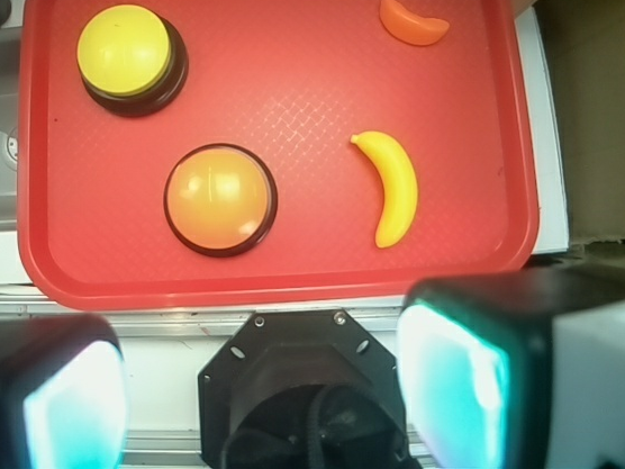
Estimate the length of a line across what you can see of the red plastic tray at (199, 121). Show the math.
True span ≈ 43.1 cm
Opposite edges: (20, 131), (525, 105)
Apparent span = √((525 − 20)² + (131 − 105)²) = 506 px
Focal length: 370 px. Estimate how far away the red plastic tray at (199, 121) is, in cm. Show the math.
Distance from the camera = focal length × true span / apparent span = 370 × 43.1 / 506 = 31.5 cm
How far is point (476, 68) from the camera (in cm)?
32.1
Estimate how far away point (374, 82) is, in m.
0.318
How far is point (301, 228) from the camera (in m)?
0.311
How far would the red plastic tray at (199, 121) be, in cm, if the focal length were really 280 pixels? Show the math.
Distance from the camera = focal length × true span / apparent span = 280 × 43.1 / 506 = 23.8 cm
